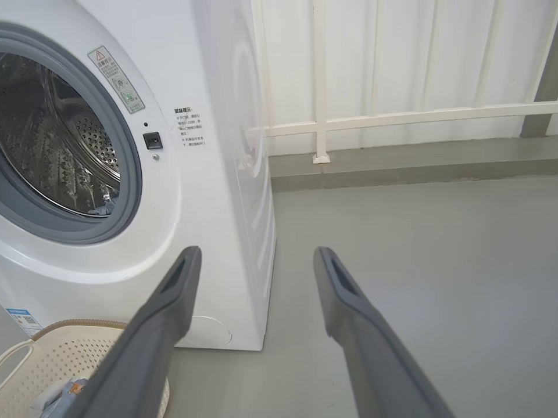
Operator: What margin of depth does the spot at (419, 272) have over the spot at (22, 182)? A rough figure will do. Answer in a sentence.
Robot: Seen from the camera, the spot at (419, 272) lies further off than the spot at (22, 182) by about 241 mm.
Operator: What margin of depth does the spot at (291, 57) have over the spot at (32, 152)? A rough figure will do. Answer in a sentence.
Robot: Seen from the camera, the spot at (291, 57) lies further off than the spot at (32, 152) by about 485 mm.
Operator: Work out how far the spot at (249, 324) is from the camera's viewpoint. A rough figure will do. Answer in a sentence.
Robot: The depth at the spot at (249, 324) is 515 mm.
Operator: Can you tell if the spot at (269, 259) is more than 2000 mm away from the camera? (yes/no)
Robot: No
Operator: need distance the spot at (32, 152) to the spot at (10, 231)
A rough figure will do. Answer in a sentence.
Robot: A string stretched from the spot at (32, 152) to the spot at (10, 231) would measure 182 mm.
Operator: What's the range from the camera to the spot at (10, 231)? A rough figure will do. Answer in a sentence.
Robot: The range from the camera to the spot at (10, 231) is 458 mm.
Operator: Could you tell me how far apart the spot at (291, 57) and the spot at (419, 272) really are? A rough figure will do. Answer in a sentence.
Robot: The real-world distance between the spot at (291, 57) and the spot at (419, 272) is approximately 812 mm.
